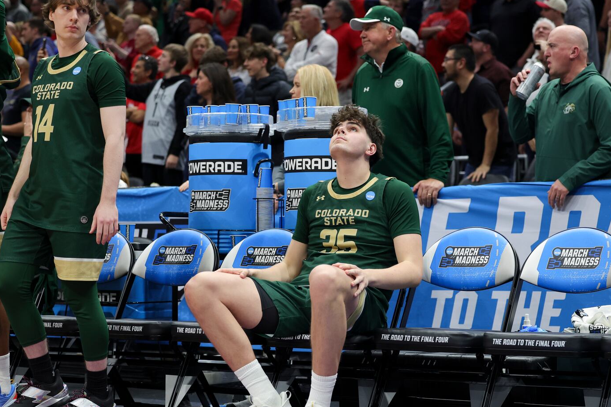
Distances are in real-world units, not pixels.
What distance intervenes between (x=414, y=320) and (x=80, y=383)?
7.69 feet

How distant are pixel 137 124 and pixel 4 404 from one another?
987 centimetres

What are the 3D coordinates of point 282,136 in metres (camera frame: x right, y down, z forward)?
(-0.17, -0.49, 12.74)

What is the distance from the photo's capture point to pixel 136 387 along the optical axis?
981 centimetres

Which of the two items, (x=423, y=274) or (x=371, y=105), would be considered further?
(x=371, y=105)

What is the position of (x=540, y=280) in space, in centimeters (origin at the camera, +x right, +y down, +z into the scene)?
(116, 38, 859)

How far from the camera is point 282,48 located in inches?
846

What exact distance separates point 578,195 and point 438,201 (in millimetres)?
1038

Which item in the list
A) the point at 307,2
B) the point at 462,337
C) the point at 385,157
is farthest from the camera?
the point at 307,2

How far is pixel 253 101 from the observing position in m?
15.3

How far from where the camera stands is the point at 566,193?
9.66 metres

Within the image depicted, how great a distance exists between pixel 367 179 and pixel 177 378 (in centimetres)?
144

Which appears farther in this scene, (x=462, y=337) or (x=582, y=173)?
(x=582, y=173)

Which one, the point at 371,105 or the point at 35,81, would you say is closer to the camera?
the point at 35,81

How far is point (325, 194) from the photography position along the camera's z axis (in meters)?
8.81

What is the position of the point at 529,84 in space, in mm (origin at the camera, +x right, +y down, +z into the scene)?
(1264, -674, 9794)

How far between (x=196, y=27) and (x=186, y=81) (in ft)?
17.6

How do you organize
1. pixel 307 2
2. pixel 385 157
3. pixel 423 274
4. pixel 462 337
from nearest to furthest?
pixel 462 337
pixel 423 274
pixel 385 157
pixel 307 2

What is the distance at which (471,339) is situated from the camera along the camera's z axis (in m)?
7.79

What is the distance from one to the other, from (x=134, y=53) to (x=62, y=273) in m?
15.5

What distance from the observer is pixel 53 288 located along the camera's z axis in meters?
11.5

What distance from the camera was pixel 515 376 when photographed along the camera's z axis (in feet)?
26.5

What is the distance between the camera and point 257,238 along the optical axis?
32.8ft
